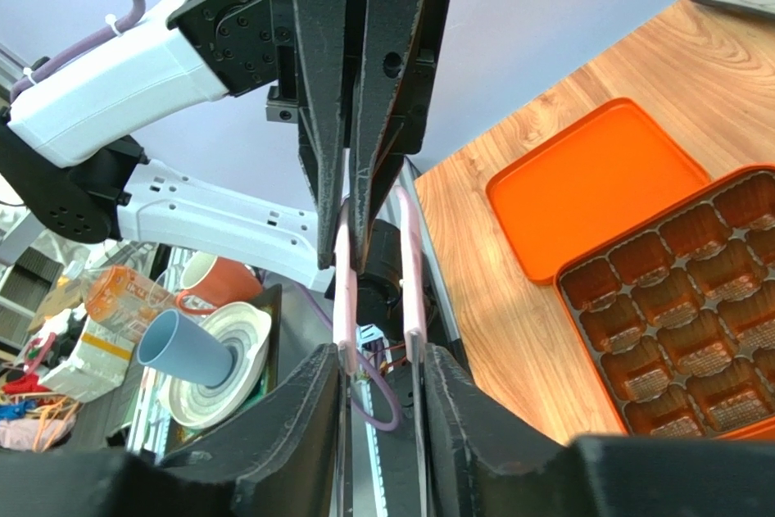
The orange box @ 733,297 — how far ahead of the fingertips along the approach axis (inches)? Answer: Along the tool axis, the orange box @ 733,297 sits beyond the tool tip by 5.9 inches.
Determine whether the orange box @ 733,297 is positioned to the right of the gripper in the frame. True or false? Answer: True
